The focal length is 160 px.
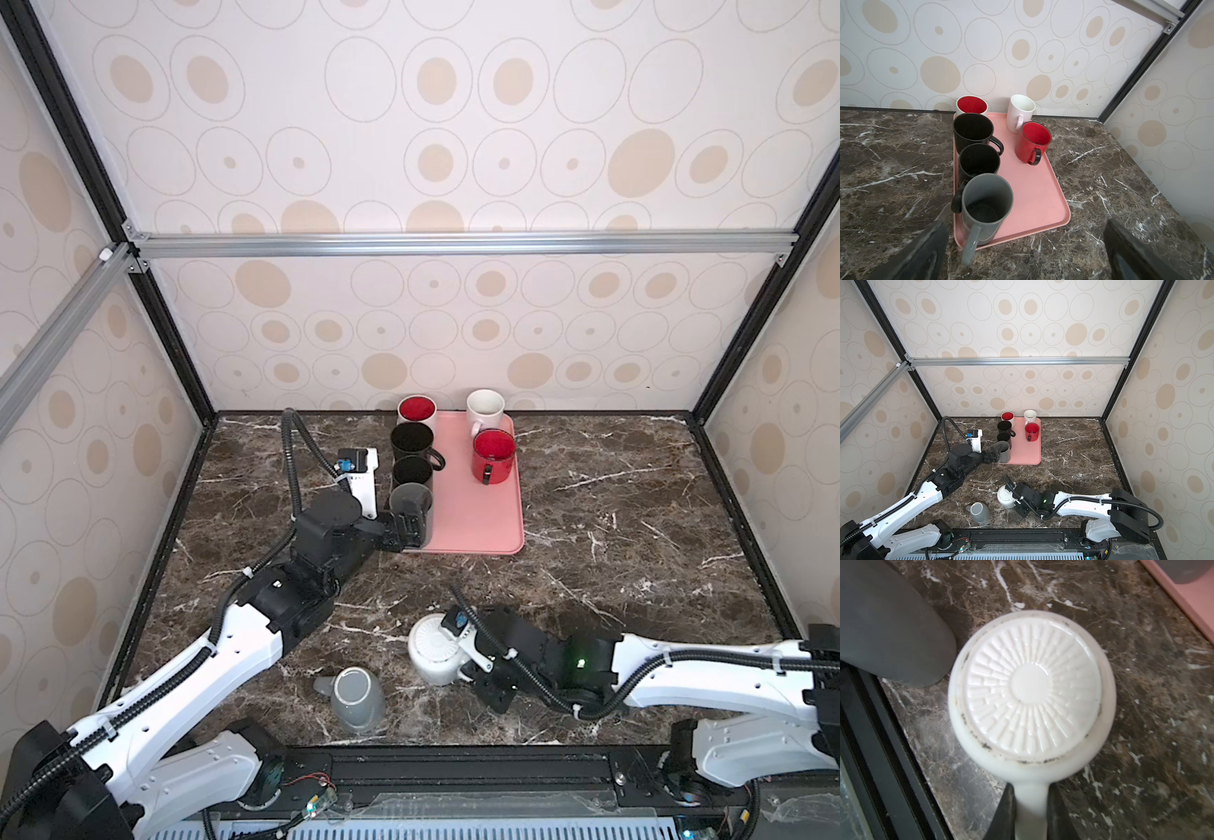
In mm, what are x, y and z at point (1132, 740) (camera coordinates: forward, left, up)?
(156, -107, -39)

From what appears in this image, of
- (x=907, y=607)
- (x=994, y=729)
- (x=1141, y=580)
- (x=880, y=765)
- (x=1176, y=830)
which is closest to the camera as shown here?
(x=994, y=729)

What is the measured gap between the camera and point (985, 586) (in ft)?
0.638

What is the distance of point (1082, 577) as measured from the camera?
19.0cm

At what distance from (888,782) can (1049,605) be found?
248mm

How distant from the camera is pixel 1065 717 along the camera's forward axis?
2.92 inches

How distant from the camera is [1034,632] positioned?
0.278ft

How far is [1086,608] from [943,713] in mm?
198

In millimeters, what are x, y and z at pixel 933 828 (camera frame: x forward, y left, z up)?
(153, 89, -115)

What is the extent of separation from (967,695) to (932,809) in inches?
5.60

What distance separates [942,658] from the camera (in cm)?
16.6

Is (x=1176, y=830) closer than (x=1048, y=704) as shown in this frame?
No

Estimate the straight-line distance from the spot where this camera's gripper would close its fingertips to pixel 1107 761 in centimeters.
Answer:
9.8

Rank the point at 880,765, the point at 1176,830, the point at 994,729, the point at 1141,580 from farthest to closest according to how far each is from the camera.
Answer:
the point at 1141,580, the point at 880,765, the point at 1176,830, the point at 994,729

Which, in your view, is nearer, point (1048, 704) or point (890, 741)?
point (1048, 704)

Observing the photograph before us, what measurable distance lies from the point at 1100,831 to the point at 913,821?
178 mm

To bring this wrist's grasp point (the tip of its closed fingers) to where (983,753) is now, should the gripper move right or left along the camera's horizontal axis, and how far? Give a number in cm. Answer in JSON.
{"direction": "left", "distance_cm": 2.1}

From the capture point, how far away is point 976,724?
0.076 m

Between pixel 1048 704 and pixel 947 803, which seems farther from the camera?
pixel 947 803

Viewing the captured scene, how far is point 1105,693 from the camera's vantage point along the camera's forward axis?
0.244 ft

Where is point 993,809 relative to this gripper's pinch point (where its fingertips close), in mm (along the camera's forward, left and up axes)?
(58, 34, -49)

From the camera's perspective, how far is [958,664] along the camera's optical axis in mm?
85

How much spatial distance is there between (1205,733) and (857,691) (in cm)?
37.3

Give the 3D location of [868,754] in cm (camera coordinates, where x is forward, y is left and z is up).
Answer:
(16.7, 16.3, -5.3)

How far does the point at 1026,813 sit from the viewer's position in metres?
0.075

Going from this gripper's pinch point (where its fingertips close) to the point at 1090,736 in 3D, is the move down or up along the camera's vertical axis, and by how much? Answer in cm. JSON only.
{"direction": "up", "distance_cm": 3.4}

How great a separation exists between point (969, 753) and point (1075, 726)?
0.167 ft
